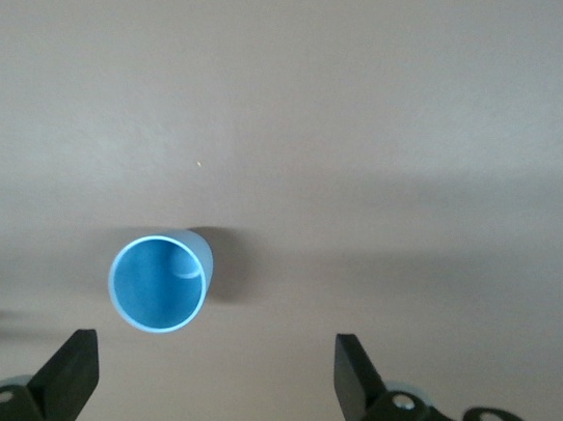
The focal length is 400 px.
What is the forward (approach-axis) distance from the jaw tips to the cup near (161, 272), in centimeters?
24.1
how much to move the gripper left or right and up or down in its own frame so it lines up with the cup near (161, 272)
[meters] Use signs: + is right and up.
[-0.072, -0.029]
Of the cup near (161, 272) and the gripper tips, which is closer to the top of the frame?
the cup near (161, 272)
